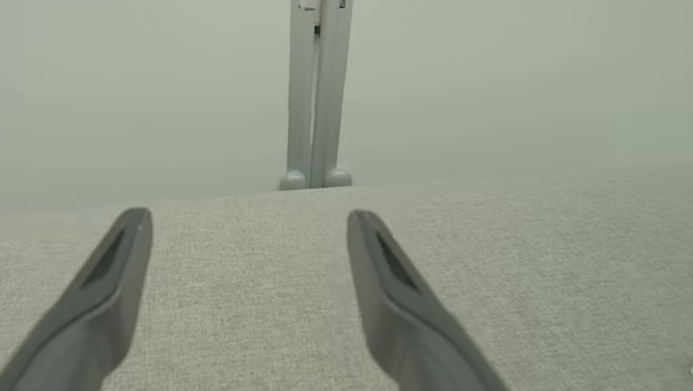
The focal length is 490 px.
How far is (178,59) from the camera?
59.3cm

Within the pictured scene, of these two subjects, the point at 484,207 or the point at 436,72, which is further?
the point at 436,72

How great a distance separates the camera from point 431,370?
0.07 meters

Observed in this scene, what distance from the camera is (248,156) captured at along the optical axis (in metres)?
0.69

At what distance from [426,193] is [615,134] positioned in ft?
1.89

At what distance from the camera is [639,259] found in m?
0.35

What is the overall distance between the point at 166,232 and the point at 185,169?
0.36 meters

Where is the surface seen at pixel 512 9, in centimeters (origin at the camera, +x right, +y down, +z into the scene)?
(21.3, -24.6, 70.3)

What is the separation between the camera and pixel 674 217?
0.41 m

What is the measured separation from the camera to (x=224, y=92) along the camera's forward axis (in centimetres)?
63.2

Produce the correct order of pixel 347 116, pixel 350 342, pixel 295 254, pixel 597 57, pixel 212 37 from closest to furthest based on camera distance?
pixel 350 342, pixel 295 254, pixel 212 37, pixel 347 116, pixel 597 57

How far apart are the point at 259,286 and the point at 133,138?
1.430ft

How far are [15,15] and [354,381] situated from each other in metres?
0.56

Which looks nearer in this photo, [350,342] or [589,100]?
[350,342]

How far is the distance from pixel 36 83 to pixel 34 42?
0.05 meters

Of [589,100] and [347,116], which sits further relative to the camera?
[589,100]

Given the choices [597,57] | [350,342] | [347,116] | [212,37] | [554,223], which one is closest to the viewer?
[350,342]

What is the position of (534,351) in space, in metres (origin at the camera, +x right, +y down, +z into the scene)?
(0.089, 0.076, 0.261)

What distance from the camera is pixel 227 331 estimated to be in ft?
0.80

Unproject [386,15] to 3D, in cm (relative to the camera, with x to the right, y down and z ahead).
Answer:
(4.9, -23.2, 65.3)

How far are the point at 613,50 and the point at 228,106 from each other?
55.5cm

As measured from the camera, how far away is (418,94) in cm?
72.3

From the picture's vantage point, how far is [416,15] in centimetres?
66.5
